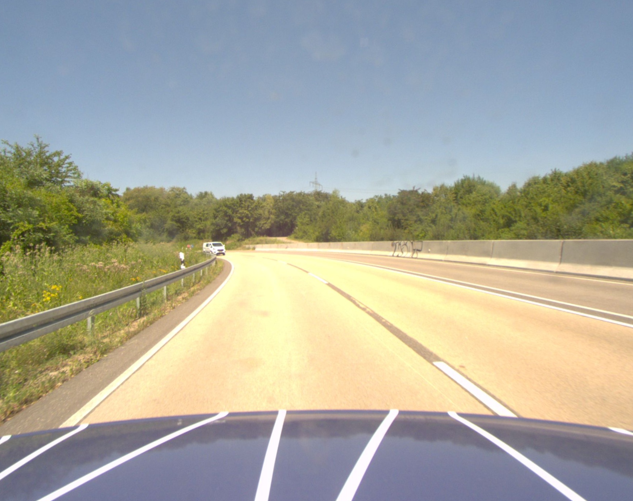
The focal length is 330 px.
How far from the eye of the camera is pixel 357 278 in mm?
13731

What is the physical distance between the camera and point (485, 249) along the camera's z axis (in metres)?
16.5

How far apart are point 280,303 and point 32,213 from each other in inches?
498

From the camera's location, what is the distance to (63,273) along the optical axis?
818 cm

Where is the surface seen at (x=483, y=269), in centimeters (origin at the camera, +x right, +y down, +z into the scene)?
(734, 82, 1564)

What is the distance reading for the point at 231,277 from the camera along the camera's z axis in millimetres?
15778

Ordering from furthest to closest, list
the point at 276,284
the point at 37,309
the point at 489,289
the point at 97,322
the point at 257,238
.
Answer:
the point at 257,238 > the point at 276,284 > the point at 489,289 > the point at 37,309 > the point at 97,322

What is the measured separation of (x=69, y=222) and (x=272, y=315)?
15478 mm

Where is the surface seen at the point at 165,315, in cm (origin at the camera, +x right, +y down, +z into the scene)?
(-371, 160, 772)

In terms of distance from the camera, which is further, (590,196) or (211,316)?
(590,196)

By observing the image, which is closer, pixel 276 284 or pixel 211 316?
pixel 211 316

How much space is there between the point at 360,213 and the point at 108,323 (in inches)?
2747

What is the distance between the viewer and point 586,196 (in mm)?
35258

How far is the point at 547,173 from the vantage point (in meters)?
47.8

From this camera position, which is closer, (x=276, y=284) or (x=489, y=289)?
(x=489, y=289)

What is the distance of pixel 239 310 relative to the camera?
819cm

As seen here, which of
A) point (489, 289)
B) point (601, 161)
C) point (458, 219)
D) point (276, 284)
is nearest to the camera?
point (489, 289)

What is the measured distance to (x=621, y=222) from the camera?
31293 mm

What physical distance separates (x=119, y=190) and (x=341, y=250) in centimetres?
2490

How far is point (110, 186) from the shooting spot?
32529mm

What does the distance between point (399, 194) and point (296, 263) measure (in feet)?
112

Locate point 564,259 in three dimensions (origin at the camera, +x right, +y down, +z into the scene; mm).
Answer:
(8478, 315, 12426)

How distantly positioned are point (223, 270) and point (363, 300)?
13327mm
